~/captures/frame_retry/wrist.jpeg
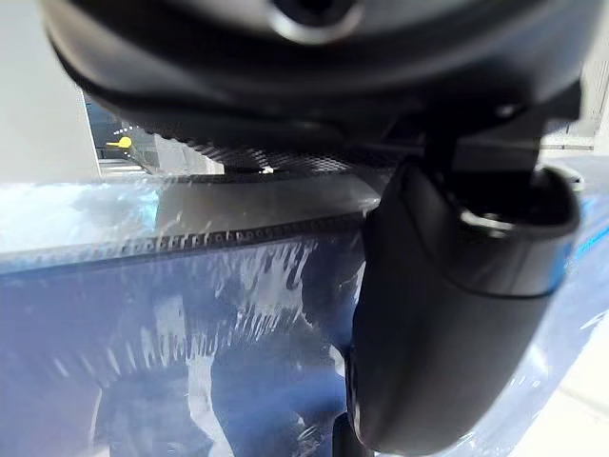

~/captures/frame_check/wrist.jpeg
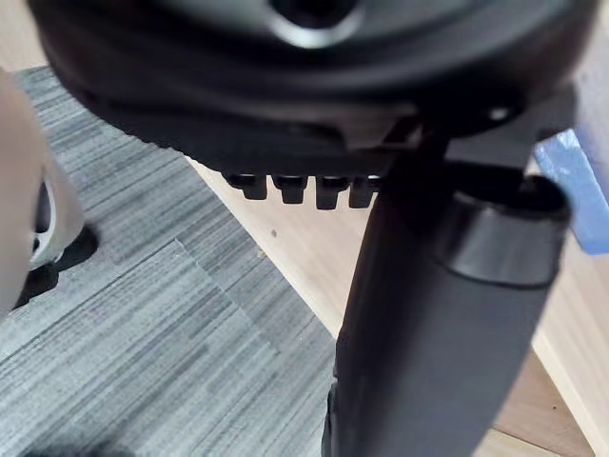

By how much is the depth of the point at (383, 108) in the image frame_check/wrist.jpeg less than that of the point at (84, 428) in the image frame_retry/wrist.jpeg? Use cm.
4.6 cm

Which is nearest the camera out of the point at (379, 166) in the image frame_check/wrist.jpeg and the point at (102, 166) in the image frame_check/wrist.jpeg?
The point at (379, 166) in the image frame_check/wrist.jpeg

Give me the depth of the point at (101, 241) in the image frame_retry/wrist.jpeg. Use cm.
7.2 cm

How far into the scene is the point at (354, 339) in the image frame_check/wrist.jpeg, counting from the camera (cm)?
6.1 cm

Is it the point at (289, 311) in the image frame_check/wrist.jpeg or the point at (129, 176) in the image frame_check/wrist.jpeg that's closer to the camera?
The point at (129, 176) in the image frame_check/wrist.jpeg

